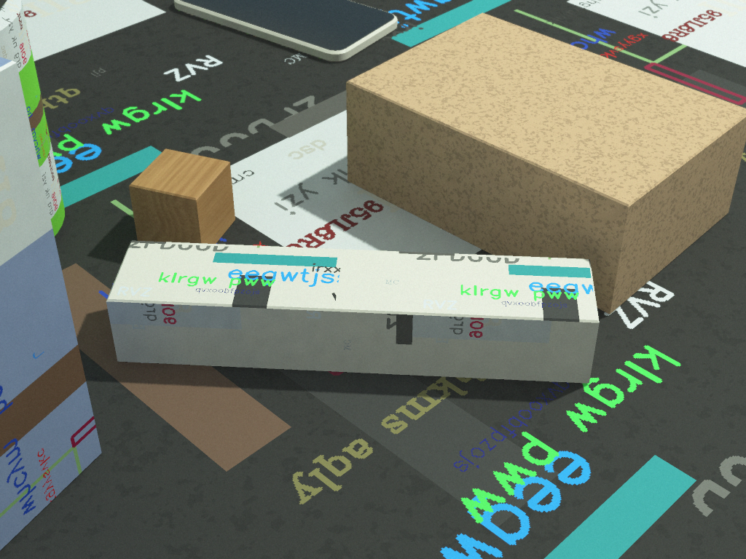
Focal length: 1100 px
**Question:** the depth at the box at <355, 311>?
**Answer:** about 46.5 cm

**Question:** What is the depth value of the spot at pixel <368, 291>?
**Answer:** about 47.5 cm

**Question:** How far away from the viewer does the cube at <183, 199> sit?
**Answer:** about 53.3 cm

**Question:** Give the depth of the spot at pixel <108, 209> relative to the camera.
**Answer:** about 58.8 cm

